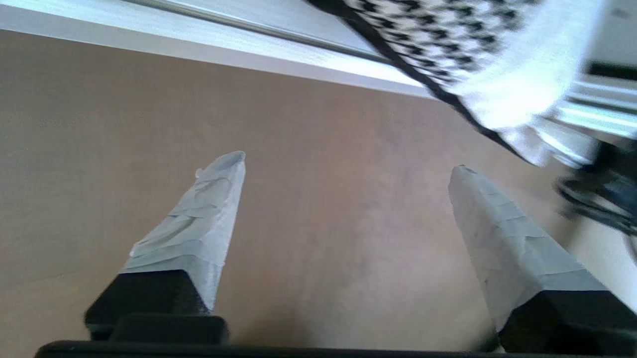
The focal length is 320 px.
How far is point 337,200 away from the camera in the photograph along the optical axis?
1.773 ft

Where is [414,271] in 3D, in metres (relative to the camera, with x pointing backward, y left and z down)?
(-0.852, -0.254, 0.231)

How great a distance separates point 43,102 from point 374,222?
20.77 inches

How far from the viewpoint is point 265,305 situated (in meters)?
0.52

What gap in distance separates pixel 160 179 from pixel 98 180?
5.5cm

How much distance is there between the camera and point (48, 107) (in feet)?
0.85

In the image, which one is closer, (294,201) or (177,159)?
(177,159)

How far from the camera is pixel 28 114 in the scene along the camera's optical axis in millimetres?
254

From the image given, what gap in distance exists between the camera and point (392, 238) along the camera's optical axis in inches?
28.19

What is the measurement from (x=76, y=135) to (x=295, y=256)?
340 millimetres

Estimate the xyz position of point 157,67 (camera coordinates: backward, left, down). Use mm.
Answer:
(-301, 151, -109)

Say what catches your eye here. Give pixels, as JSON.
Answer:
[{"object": "cushion", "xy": [473, 49]}]

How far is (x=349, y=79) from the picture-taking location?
14.45 inches

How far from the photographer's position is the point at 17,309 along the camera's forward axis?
11.71 inches

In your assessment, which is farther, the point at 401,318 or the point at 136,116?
the point at 401,318

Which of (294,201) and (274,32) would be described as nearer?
(274,32)

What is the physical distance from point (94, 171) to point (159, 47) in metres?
0.14

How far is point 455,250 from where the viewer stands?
1004 millimetres
